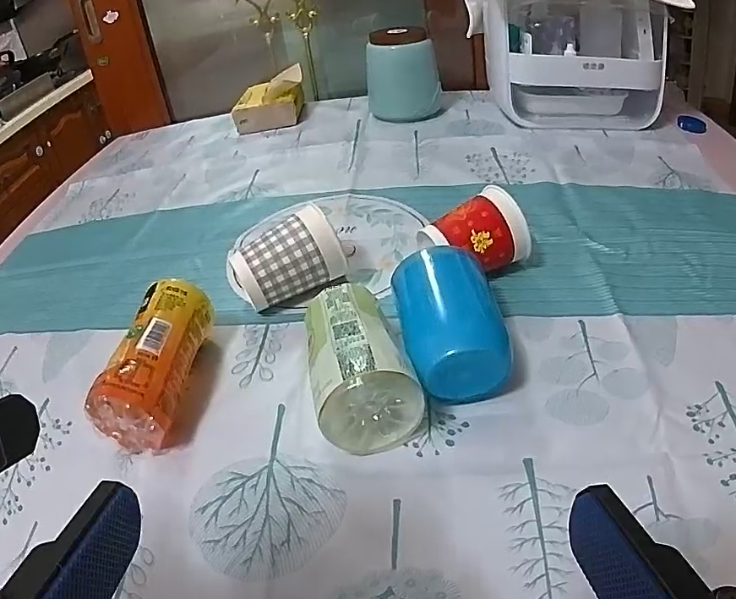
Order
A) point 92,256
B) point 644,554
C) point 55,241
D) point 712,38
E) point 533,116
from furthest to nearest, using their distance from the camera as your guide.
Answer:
point 712,38 → point 533,116 → point 55,241 → point 92,256 → point 644,554

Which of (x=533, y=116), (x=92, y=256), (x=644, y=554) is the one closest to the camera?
(x=644, y=554)

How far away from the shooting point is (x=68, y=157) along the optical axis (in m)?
1.807

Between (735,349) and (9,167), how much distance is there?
198.7 cm

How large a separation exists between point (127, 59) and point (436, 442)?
0.985 m

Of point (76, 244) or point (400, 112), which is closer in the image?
point (76, 244)

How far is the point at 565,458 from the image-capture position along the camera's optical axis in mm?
308

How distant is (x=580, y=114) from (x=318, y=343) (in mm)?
600

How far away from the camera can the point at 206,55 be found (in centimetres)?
91.8

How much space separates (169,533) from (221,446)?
0.075 m

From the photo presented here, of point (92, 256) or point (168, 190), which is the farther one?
point (168, 190)

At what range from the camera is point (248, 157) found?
74.7 centimetres

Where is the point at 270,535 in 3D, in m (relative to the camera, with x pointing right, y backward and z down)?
(-0.059, -0.290, 0.143)

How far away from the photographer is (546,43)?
63.7 cm

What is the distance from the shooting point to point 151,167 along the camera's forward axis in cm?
78.4

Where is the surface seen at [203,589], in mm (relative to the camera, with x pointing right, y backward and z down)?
(-99, -264, 172)

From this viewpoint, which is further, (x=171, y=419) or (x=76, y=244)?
(x=76, y=244)

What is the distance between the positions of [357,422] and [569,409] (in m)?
0.149

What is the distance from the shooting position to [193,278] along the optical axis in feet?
1.691

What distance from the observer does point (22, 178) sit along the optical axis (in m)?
1.537

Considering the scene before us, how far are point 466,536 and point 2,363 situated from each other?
0.489m

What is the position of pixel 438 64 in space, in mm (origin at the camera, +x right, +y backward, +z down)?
(136, -916, -450)

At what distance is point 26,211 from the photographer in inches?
61.52
